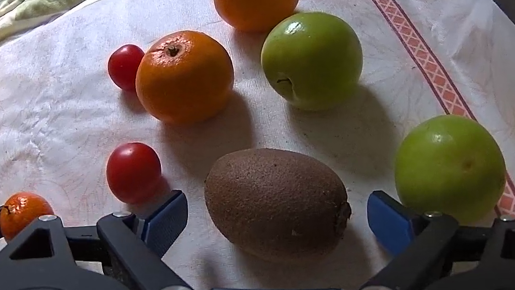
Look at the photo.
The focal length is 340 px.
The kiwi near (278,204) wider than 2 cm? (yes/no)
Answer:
yes
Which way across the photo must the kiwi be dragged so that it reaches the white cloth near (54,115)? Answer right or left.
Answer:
left
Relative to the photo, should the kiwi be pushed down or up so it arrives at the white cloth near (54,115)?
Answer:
up
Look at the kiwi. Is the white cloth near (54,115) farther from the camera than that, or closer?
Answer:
farther
